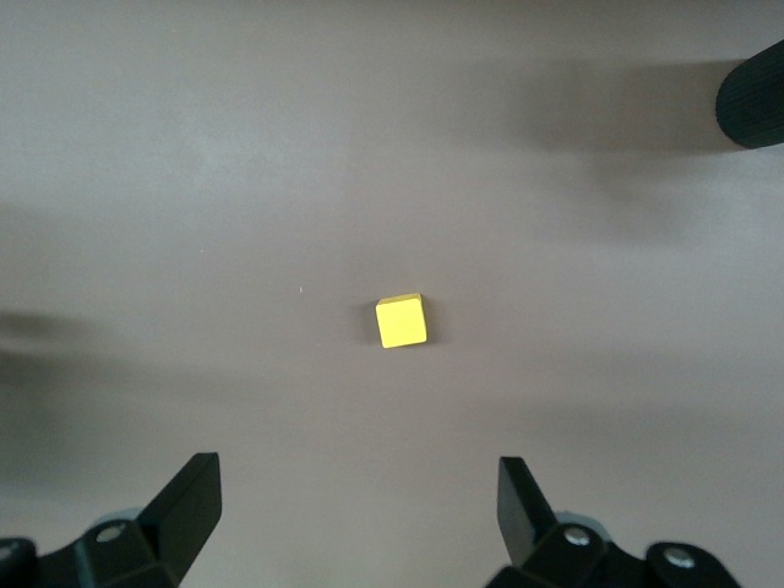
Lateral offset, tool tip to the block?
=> Right: 2.1 centimetres
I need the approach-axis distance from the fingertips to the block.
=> 36.2 centimetres
